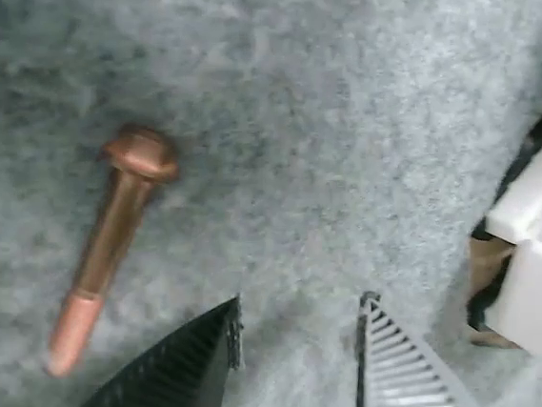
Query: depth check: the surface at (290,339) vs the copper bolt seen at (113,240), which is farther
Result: The surface at (290,339)
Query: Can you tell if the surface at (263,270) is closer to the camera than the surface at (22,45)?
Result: Nope
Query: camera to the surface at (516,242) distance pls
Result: About 17.8 centimetres
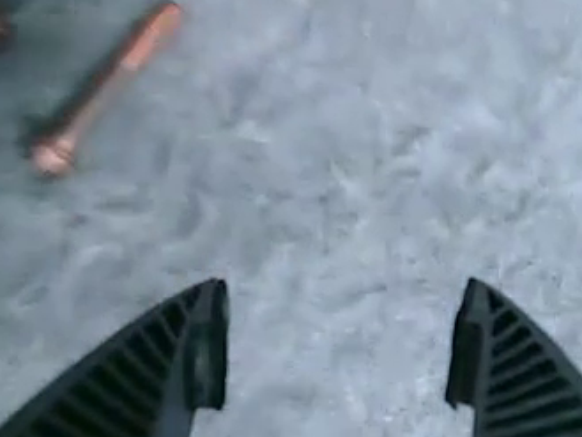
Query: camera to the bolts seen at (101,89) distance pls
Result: About 27.8 centimetres
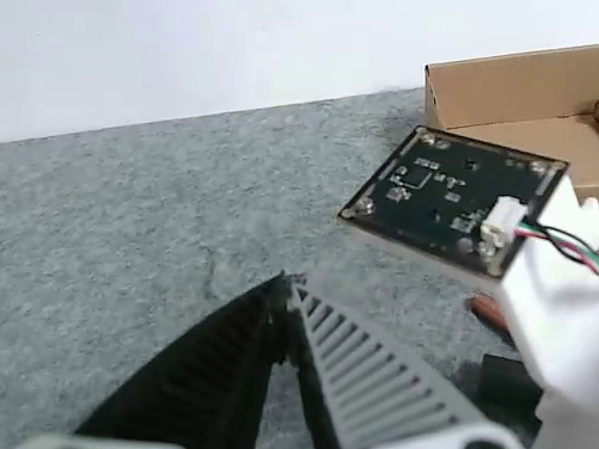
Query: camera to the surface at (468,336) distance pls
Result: About 25.0 centimetres
